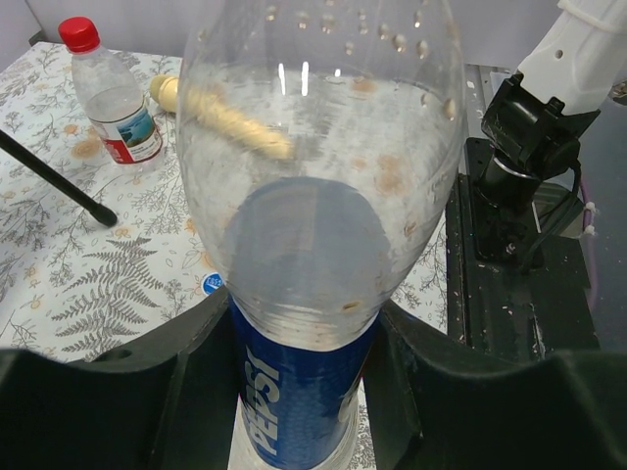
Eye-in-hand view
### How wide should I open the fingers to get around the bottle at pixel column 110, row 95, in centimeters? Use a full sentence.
Measured across, the bottle at pixel column 110, row 95 comes to 6.0 centimeters.

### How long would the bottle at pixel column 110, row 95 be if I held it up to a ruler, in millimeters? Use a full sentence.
The actual length of the bottle at pixel column 110, row 95 is close to 173 millimeters.

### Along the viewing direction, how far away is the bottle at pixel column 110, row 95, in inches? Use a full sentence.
From the viewpoint of this photo, the bottle at pixel column 110, row 95 is 15.4 inches away.

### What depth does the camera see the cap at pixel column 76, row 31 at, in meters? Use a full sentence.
The cap at pixel column 76, row 31 appears at a camera distance of 0.344 meters.

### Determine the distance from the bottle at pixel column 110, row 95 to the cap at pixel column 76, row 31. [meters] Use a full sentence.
Measured in 3D, the distance from the bottle at pixel column 110, row 95 to the cap at pixel column 76, row 31 is 0.062 meters.

